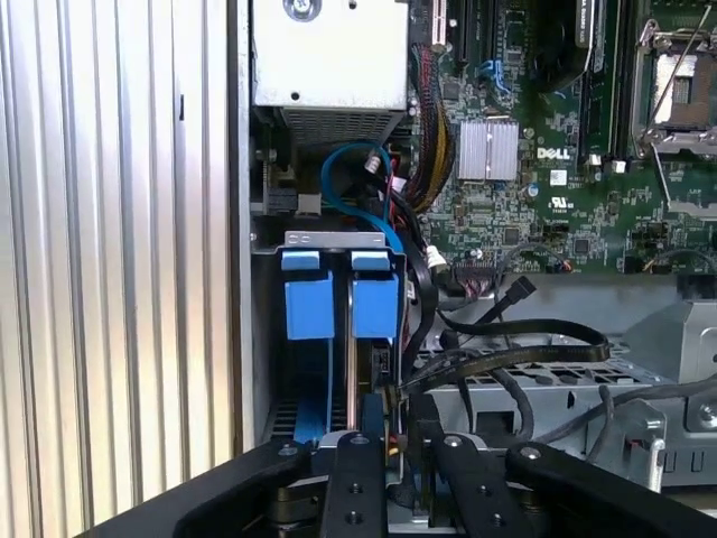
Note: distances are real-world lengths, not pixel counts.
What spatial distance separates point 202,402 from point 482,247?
25.3 centimetres

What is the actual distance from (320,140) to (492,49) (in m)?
0.166

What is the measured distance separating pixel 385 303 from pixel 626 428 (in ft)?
0.515

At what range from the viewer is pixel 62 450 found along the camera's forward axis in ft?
1.132

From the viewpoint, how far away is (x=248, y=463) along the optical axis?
103mm

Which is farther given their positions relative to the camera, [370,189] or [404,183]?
[404,183]

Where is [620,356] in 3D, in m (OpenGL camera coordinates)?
(0.198, -0.063, -0.333)

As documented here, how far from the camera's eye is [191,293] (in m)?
0.343

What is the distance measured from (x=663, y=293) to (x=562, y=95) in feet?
0.618

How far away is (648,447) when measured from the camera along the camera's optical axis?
0.220 meters

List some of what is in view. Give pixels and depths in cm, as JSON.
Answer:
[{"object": "disk", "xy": [372, 304], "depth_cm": 20.0}]

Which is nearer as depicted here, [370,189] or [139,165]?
[370,189]

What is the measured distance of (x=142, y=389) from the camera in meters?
0.346

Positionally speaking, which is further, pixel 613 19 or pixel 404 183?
pixel 613 19

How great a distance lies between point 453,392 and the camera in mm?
269

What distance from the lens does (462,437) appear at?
11.9cm

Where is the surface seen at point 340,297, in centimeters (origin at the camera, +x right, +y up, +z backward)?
(-0.9, -1.1, -20.8)

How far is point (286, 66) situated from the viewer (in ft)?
0.578
